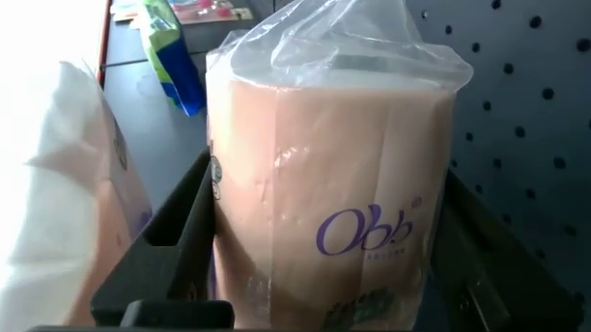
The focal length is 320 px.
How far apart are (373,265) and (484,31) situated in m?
0.205

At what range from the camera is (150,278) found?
0.071 meters

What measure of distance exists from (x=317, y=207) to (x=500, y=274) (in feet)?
0.149

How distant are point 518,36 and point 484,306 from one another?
190 mm

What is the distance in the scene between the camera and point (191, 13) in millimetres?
657

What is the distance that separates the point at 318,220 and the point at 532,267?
2.04 inches

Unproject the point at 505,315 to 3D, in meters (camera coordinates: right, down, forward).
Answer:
(0.044, 0.031, 0.068)

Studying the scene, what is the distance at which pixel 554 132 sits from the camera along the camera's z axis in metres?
0.183

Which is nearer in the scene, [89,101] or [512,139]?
[89,101]

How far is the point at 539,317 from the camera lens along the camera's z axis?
6.6 cm

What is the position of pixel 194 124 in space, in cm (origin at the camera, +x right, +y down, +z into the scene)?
(-13.9, -5.6, 43.1)

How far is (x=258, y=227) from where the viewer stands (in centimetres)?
8.4

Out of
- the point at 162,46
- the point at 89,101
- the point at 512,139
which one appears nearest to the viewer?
the point at 89,101

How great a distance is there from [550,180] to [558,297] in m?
0.150

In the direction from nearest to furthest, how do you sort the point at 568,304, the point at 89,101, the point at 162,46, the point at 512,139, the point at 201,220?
the point at 568,304, the point at 201,220, the point at 89,101, the point at 512,139, the point at 162,46

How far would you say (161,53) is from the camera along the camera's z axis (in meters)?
0.378

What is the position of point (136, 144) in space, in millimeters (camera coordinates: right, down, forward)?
(-203, -27, 398)

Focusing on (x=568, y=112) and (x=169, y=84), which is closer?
(x=568, y=112)

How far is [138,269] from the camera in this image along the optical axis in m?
0.073

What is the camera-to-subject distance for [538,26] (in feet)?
0.615

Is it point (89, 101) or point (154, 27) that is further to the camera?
point (154, 27)

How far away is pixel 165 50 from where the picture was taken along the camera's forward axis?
0.379m

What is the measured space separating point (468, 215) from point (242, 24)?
61.3 cm
